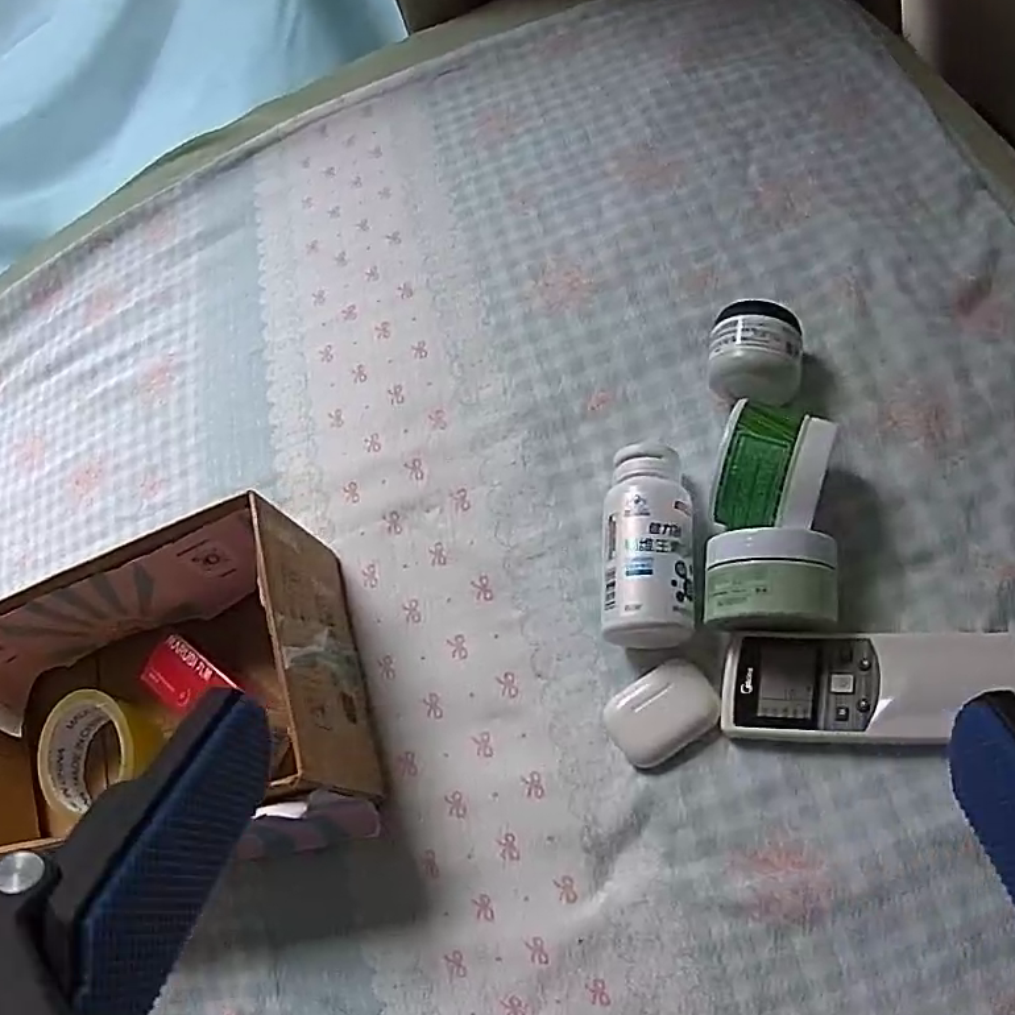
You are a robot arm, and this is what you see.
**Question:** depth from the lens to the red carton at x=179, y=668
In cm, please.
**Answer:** 44.7 cm.

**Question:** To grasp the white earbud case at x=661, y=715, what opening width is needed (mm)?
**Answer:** Maybe 59 mm.

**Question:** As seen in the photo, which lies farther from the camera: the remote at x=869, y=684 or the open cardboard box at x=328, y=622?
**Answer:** The open cardboard box is farther.

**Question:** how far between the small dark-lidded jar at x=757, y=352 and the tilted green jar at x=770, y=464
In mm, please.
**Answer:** About 77 mm apart.

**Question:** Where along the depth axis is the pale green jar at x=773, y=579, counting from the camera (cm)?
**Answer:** The camera is 37.9 cm from the pale green jar at x=773, y=579.

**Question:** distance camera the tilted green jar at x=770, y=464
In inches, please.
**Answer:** 15.9 in from the camera.

